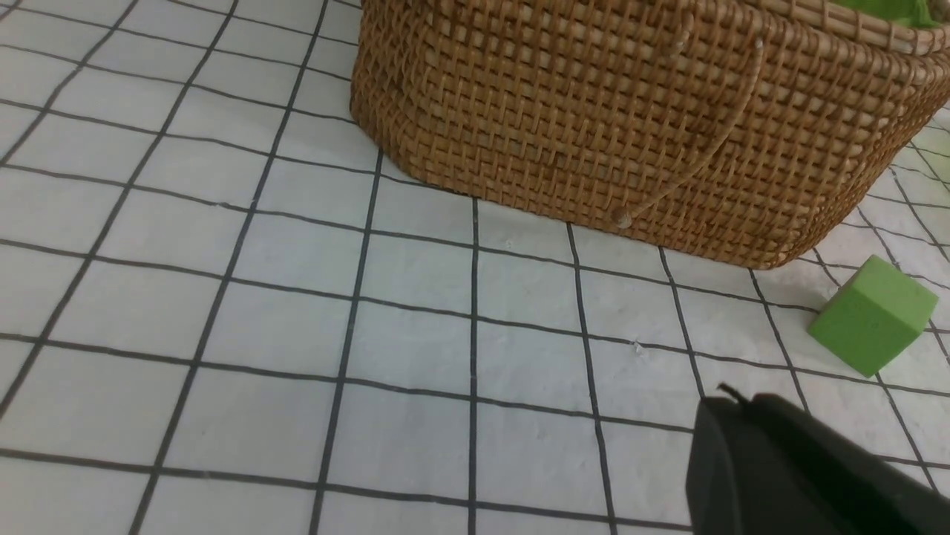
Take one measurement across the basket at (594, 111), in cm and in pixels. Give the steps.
True size ≈ 24.5 cm
Edge pixels: (367, 134), (914, 134)
Size in the image = 914 - 367 = 547 px
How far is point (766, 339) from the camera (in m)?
0.297
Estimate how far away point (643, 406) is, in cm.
25.3
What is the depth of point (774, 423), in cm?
10.1
